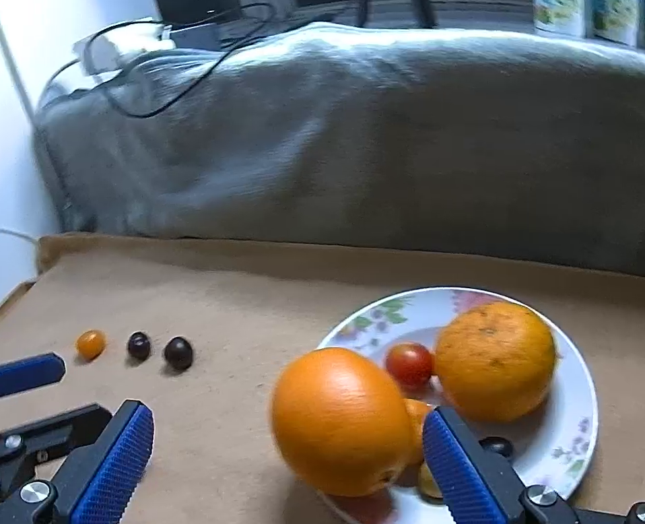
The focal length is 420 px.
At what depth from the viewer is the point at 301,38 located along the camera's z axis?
0.293 m

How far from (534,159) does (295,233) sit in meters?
0.212

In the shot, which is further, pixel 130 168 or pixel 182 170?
pixel 130 168

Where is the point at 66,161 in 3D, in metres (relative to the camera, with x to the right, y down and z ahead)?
(-0.323, -0.137, 0.449)

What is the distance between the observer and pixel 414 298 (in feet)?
0.950

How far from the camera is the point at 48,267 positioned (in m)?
0.481

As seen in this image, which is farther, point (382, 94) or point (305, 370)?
point (382, 94)

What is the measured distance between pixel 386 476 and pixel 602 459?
146mm

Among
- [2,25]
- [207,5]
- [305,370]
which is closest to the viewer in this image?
[305,370]

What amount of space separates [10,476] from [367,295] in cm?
28.1

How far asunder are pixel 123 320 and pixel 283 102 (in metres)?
0.252

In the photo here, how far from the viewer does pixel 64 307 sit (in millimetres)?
402

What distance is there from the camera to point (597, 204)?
26.5 cm

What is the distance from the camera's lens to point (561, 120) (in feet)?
0.792

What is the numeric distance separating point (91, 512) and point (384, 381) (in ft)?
0.457

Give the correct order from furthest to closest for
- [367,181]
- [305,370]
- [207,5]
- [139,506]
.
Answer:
[207,5] > [367,181] > [139,506] > [305,370]

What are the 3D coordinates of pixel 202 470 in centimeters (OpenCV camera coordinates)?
(-7.5, 13.3, 23.4)

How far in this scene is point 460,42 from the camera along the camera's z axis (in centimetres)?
24.7

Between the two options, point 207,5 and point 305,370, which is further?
point 207,5

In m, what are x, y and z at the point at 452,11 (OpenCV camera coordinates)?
(0.312, -0.586, 0.809)

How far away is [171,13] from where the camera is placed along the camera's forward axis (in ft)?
2.435

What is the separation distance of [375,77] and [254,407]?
0.245 metres

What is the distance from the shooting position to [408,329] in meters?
0.282
